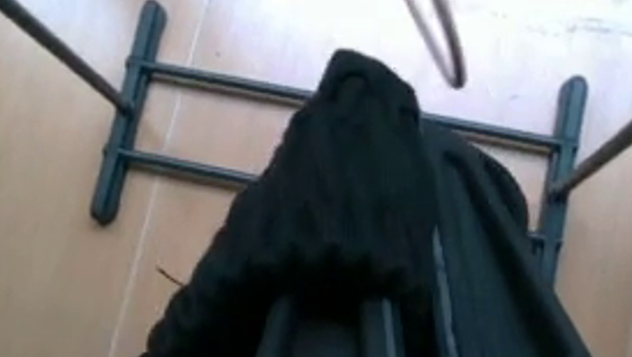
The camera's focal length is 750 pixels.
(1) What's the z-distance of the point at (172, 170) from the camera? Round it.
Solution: Around 1.3 m
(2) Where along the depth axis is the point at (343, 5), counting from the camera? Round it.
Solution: Around 1.3 m
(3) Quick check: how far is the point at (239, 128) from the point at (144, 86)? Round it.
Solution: Around 0.2 m
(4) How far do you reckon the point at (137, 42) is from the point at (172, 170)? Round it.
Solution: Around 0.2 m
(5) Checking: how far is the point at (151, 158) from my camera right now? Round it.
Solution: Around 1.3 m
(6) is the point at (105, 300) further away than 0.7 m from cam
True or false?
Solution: True
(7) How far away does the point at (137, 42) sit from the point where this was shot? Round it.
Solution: Around 1.3 m
